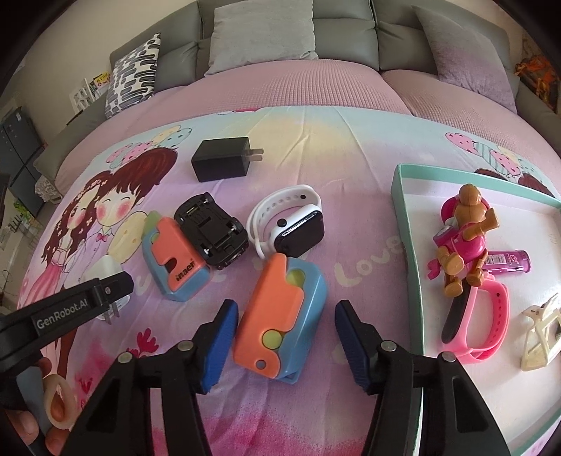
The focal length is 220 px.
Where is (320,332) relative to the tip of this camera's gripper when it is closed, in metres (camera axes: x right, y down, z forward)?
(0.020, 0.013, -0.010)

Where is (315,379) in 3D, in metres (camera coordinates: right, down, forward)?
(0.017, 0.074, 0.105)

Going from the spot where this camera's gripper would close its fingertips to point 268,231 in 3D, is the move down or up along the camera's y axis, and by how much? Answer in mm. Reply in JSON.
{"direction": "up", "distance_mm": 49}

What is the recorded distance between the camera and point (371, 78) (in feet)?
1.278

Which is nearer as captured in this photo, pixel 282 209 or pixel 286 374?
pixel 286 374

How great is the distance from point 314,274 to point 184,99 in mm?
599

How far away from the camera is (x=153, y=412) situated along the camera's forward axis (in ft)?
0.314

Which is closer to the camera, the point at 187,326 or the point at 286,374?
the point at 286,374

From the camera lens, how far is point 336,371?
10.5 centimetres

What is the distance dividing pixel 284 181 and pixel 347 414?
182mm

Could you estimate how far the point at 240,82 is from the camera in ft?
1.350

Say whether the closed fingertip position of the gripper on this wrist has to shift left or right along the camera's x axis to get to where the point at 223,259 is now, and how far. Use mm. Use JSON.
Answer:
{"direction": "left", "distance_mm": 39}

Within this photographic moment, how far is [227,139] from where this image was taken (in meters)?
0.196

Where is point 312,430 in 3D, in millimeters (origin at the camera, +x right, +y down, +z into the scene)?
(15, 101, 87)

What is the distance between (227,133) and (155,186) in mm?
114

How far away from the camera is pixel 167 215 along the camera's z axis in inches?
7.28

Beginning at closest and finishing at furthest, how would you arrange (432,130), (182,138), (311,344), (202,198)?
(311,344)
(202,198)
(432,130)
(182,138)

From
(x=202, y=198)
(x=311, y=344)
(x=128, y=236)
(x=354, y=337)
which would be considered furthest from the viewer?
(x=128, y=236)

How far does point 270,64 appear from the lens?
0.487 m

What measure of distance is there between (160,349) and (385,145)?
277 millimetres

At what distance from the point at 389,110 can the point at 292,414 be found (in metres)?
0.435

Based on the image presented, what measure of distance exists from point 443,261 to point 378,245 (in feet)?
0.168

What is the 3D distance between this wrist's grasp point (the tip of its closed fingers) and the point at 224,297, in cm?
4.3

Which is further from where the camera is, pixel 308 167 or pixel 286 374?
pixel 308 167

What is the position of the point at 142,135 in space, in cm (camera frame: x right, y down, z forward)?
(-29.3, -23.2, 33.0)

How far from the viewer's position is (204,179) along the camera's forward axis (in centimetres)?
19.7

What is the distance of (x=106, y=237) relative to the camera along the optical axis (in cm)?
19.2
